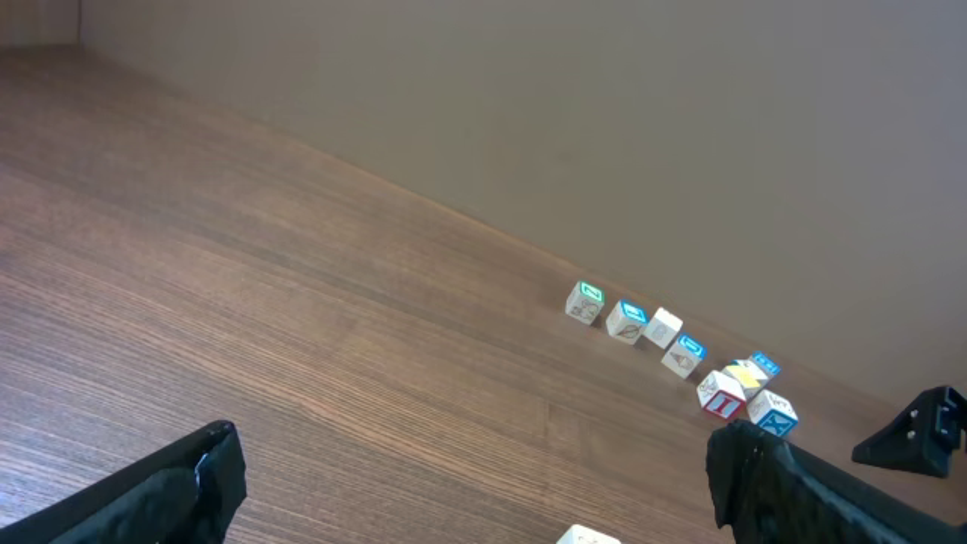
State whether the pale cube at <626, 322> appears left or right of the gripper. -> Right
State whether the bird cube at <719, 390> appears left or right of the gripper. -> Right
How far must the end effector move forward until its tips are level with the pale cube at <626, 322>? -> Approximately 36.9 cm
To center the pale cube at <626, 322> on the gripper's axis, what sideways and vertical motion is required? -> Right: 14.6 cm / down: 20.0 cm
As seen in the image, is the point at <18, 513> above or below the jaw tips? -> Below
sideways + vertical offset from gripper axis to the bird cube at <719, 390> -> Right: 22.4 cm / down: 23.5 cm
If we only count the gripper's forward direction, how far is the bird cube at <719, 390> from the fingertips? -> Approximately 30.1 cm
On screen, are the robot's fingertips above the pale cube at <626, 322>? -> No
